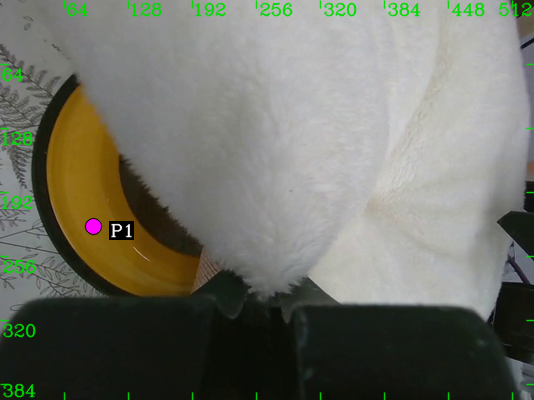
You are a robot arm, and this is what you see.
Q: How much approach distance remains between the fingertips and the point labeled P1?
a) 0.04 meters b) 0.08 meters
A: a
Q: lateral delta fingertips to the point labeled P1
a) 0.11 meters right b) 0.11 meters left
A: b
